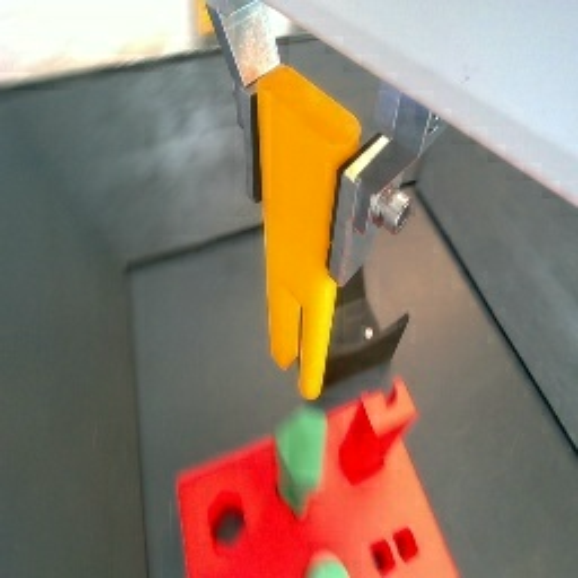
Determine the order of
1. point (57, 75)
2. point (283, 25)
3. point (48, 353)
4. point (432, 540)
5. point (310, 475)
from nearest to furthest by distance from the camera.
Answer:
point (310, 475)
point (432, 540)
point (48, 353)
point (57, 75)
point (283, 25)

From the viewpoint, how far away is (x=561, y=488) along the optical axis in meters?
0.403

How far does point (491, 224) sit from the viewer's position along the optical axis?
1.745 feet

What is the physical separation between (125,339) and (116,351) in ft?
0.068

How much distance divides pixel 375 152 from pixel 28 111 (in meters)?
0.535

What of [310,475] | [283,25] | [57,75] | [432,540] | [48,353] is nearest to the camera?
[310,475]

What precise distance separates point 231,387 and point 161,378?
8.9 centimetres

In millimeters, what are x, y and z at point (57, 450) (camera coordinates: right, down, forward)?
(-211, 112, 329)

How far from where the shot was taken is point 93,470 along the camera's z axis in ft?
1.137

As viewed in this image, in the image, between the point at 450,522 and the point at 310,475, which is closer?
the point at 310,475

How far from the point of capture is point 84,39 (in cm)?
55.2

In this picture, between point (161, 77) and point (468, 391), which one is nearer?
point (468, 391)

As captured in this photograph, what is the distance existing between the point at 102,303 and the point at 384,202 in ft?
1.430

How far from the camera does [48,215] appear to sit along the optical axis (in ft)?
1.457

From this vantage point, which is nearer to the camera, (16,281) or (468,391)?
(16,281)

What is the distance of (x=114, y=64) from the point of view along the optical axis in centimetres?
49.1

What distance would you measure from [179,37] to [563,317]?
0.639 metres

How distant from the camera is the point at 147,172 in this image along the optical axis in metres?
0.513

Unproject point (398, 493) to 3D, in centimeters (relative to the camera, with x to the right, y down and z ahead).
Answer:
(11.5, 14.9, 34.6)

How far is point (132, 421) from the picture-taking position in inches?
16.00

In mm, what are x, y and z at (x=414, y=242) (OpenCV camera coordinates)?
(214, -59, 573)

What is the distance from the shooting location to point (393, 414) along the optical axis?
278 mm

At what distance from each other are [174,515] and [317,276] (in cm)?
31.4
